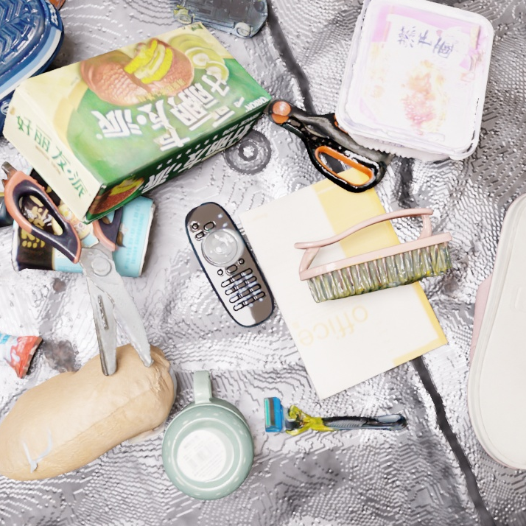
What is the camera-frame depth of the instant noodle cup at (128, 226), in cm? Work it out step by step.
Edges: (13, 226), (146, 252)
True span across the view ≈ 13.1 cm
Span in pixels = √((146 - 13)² + (252 - 226)²) = 136 px
Focal length ≈ 680 px
Depth = focal length · true span / span in pixels = 680 · 13.1 / 136 = 65.5 cm
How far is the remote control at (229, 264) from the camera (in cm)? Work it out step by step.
Edges: (200, 204), (259, 324)
True span across the view ≈ 13.6 cm
Span in pixels = √((259 - 200)² + (324 - 204)²) = 134 px
Depth = focal length · true span / span in pixels = 680 · 13.6 / 134 = 69.0 cm
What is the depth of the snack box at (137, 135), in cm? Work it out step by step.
Edges: (32, 166), (233, 56)
True span across the view ≈ 21.3 cm
Span in pixels = √((233 - 32)² + (166 - 56)²) = 229 px
Depth = focal length · true span / span in pixels = 680 · 21.3 / 229 = 63.2 cm
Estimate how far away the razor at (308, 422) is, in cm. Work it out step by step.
Edges: (264, 409), (404, 428)
True span across the view ≈ 14.0 cm
Span in pixels = √((404 - 264)² + (428 - 409)²) = 141 px
Depth = focal length · true span / span in pixels = 680 · 14.0 / 141 = 67.5 cm
